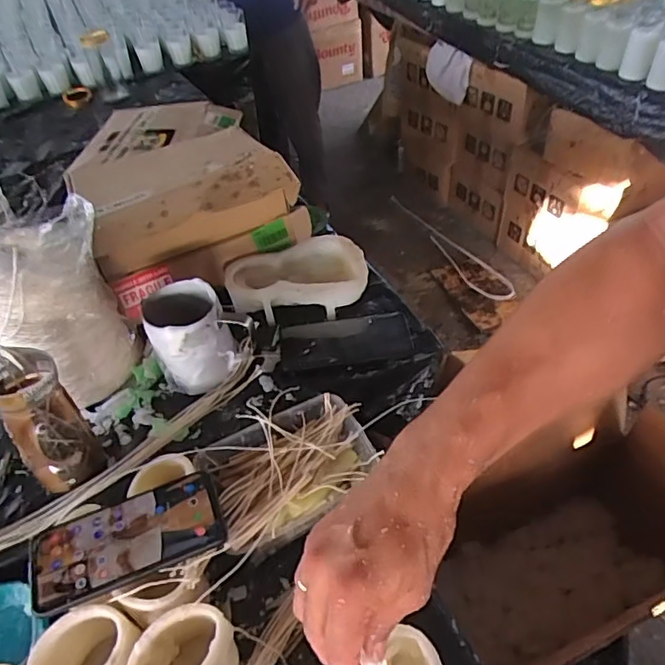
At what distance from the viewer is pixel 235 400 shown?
605 mm

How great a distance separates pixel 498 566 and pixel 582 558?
0.125m

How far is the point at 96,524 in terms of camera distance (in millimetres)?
464

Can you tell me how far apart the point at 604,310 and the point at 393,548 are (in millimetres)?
204

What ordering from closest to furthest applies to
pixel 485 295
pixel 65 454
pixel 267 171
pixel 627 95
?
pixel 65 454 → pixel 267 171 → pixel 627 95 → pixel 485 295

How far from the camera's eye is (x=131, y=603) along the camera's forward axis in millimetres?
428

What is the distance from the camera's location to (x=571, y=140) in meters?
1.512

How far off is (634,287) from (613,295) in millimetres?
15

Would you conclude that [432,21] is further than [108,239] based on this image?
Yes

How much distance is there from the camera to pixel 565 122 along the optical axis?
4.939 ft

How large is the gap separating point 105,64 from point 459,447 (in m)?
1.256

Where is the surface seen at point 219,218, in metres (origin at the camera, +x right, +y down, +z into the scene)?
(-0.136, -0.138, 0.648)

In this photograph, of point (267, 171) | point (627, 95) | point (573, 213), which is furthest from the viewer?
point (573, 213)

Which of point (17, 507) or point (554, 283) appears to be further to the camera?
point (17, 507)

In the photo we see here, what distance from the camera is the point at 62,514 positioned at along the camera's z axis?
1.702ft

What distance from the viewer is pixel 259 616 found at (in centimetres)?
49.7

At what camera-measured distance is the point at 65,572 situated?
0.440m

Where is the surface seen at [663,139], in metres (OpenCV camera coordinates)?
(0.716, -0.417, 1.163)

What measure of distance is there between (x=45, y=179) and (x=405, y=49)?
56.55 inches

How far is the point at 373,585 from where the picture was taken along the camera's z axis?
30.6 cm

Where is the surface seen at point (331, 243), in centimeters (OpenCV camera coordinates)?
(-0.2, -12.2, 74.0)

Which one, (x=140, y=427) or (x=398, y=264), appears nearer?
(x=140, y=427)

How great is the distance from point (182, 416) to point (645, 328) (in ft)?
1.475
